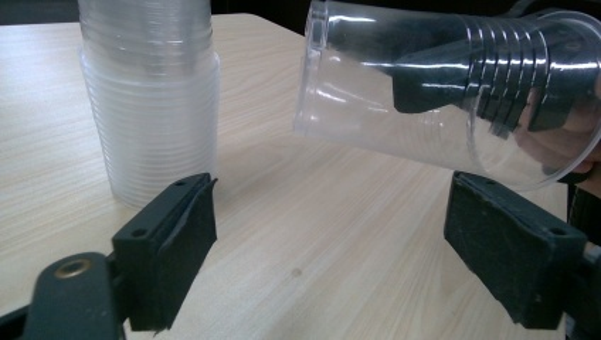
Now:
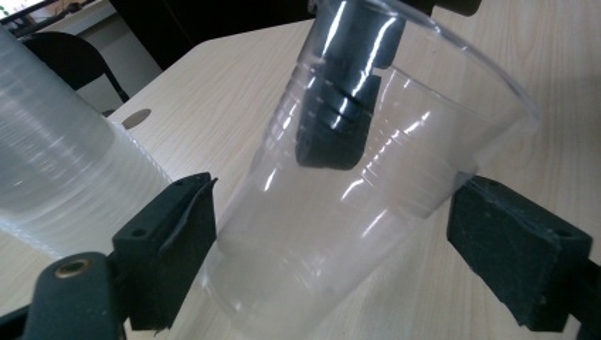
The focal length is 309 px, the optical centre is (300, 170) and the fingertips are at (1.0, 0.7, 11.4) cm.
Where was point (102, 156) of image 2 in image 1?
[194, 74]
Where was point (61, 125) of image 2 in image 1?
[186, 31]
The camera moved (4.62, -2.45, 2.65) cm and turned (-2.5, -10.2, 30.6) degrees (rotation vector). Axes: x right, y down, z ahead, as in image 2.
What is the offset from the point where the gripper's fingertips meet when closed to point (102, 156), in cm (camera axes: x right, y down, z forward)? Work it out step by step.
Same point in image 1: (194, 74)
Lens distortion: small
With the camera's turn undone = (194, 74) rotated by (2.5, 10.2, -30.6) degrees = (214, 116)
Disparity in x = 214 - 102 = 112 px
Pixels from centre = 214 - 300 = -86 px
Depth = (focal length * move right - pixels from centre * move ahead) / disparity = (309 * 4.62 - (-86) * 2.65) / 112 = (1427.58 - (-227.9)) / 112 = 1655.48 / 112 = 14.8 cm
Right of the camera = (x - centre x) * depth / focal length = (102 - 300) * 14.8 / 309 = -9.5 cm
Down from the camera = (y - centre y) * depth / focal length = (156 - 170) * 14.8 / 309 = -0.7 cm
From the fingertips = (right, down, depth) - fingertips = (-9.5, -0.7, 14.8) - (1.0, 0.7, 11.4) = (-10.5, -1.4, 3.4) cm
Between the fingers? no
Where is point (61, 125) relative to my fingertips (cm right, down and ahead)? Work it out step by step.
Same point in image 1: (186, 31)
Lens distortion: small
With the camera's turn undone = (186, 31) rotated by (2.5, 10.2, -30.6) degrees = (187, 85)
Disparity in x = 187 - 61 = 126 px
Pixels from centre = 187 - 300 = -113 px
Depth = (focal length * move right - pixels from centre * move ahead) / disparity = (309 * 4.62 - (-113) * 2.65) / 126 = (1427.58 - (-299.45)) / 126 = 1727.03 / 126 = 13.7 cm
Right of the camera = (x - centre x) * depth / focal length = (61 - 300) * 13.7 / 309 = -10.6 cm
Down from the camera = (y - centre y) * depth / focal length = (125 - 170) * 13.7 / 309 = -2.0 cm
From the fingertips = (right, down, depth) - fingertips = (-10.6, -2.0, 13.7) - (1.0, 0.7, 11.4) = (-11.6, -2.7, 2.3) cm
Between the fingers? no
